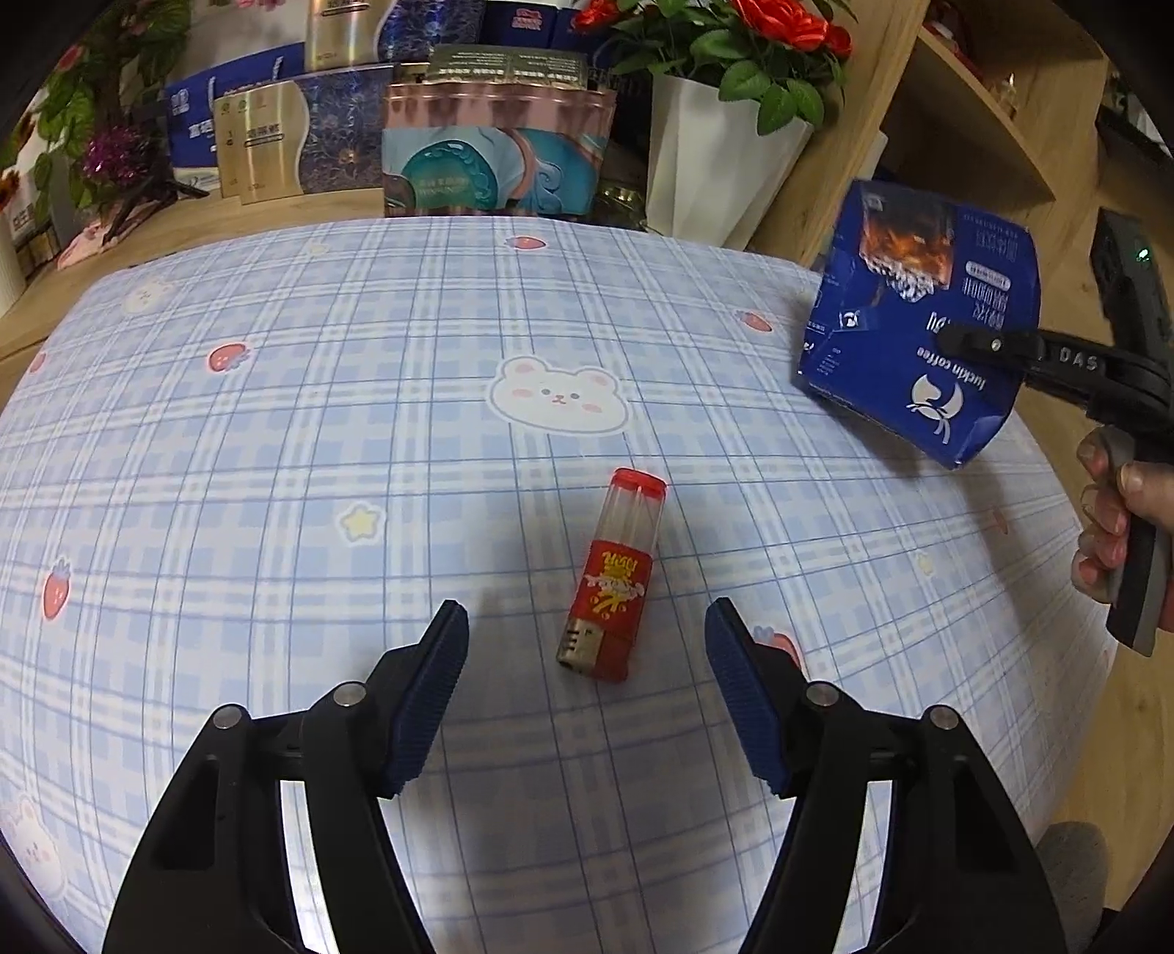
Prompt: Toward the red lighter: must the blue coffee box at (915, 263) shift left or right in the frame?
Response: Left.

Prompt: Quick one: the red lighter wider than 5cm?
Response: No.

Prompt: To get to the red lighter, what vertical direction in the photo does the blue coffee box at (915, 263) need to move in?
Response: Down.

